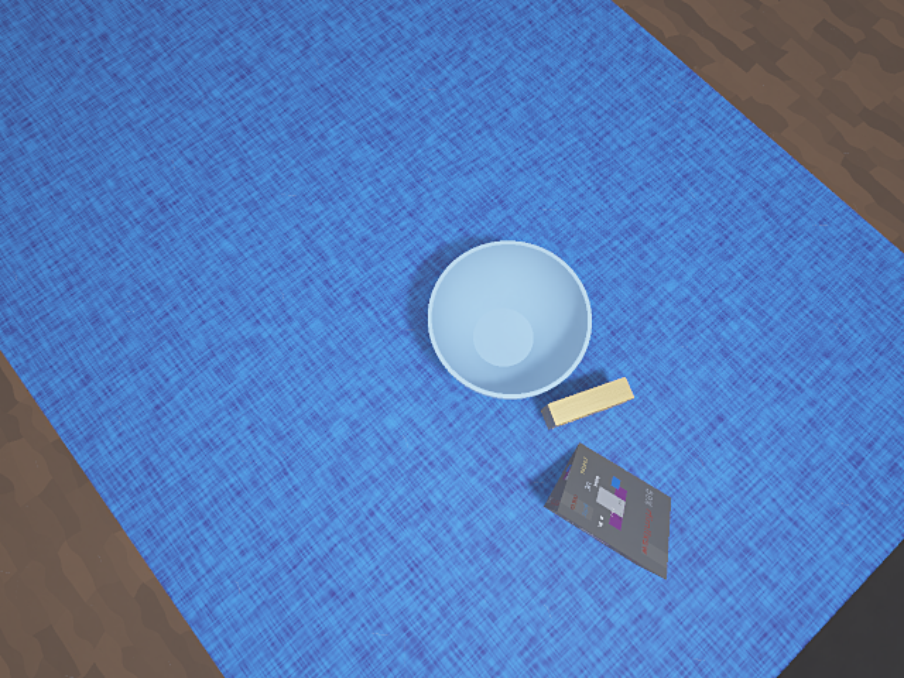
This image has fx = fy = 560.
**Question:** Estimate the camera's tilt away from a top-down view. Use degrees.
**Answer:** 14

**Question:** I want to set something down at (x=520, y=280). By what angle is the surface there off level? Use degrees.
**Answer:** 55

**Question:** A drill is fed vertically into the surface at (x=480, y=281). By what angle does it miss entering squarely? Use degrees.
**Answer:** 56

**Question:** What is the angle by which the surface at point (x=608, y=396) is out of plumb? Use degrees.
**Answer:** 89

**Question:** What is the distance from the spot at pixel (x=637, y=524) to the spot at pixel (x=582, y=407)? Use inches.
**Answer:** 4.3

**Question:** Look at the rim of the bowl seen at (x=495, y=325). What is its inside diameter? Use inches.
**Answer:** 5.5

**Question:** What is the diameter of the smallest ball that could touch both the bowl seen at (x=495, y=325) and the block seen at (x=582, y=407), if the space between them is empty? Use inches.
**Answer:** 0.6

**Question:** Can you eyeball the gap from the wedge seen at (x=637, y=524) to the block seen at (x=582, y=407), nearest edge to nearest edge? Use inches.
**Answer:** 0.8

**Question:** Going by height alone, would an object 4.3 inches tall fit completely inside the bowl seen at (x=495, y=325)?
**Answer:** no

